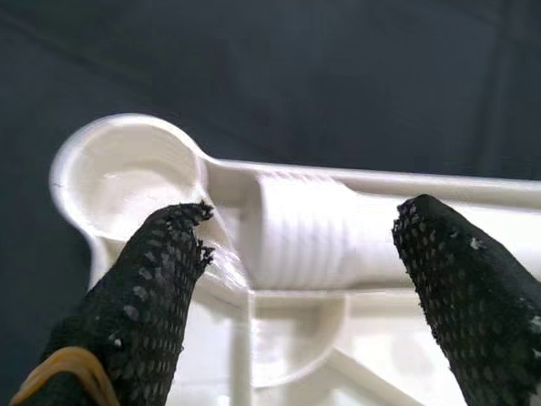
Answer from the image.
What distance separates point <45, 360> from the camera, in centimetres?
5.6 cm
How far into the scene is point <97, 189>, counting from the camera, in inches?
6.8 in
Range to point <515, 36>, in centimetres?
31.9 cm
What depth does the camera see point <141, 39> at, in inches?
9.1 in
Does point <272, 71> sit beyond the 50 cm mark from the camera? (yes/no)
No
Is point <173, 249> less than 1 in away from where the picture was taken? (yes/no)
No
